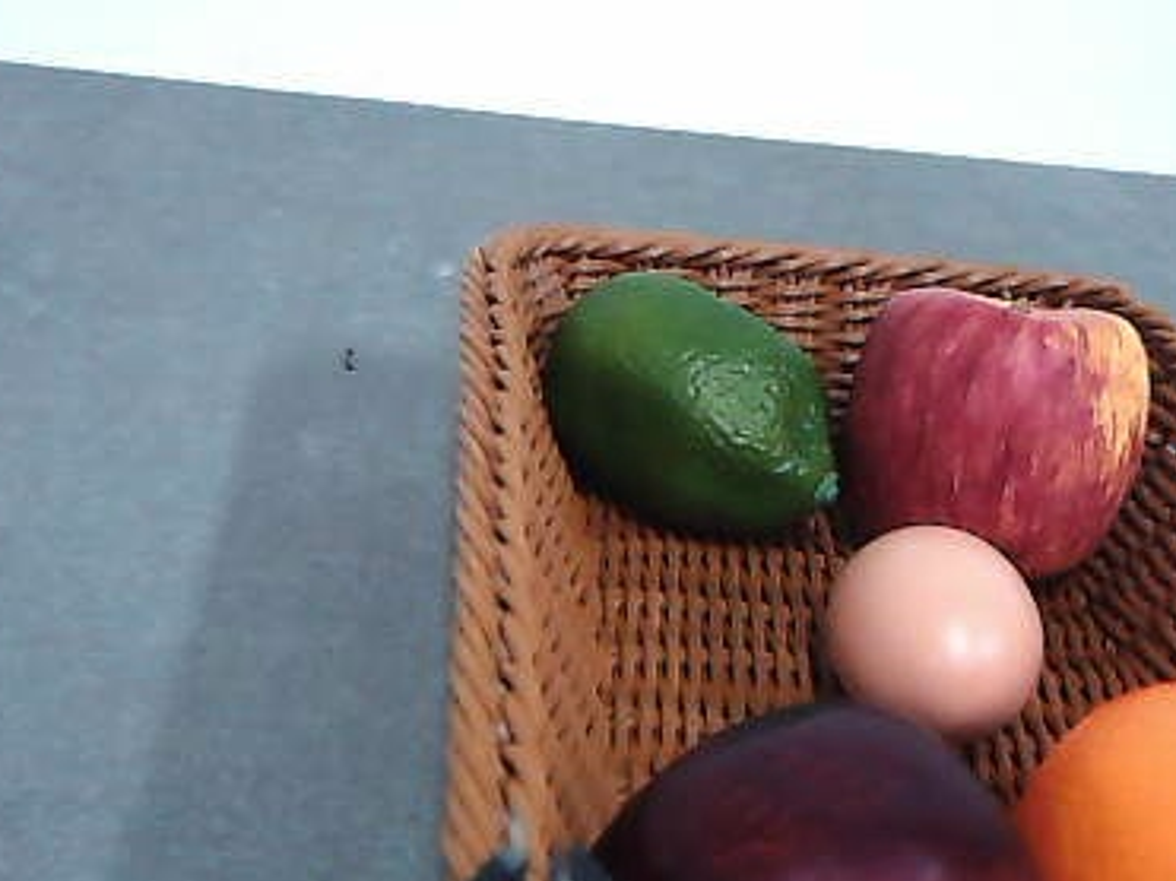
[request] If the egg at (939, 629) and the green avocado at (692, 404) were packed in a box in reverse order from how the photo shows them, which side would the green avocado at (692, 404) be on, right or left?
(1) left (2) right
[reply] 2
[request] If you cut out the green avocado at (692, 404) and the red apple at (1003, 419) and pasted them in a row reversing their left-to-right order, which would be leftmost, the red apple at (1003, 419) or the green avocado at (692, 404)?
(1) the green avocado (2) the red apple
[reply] 2
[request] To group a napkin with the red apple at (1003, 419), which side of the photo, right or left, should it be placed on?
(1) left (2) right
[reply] 2
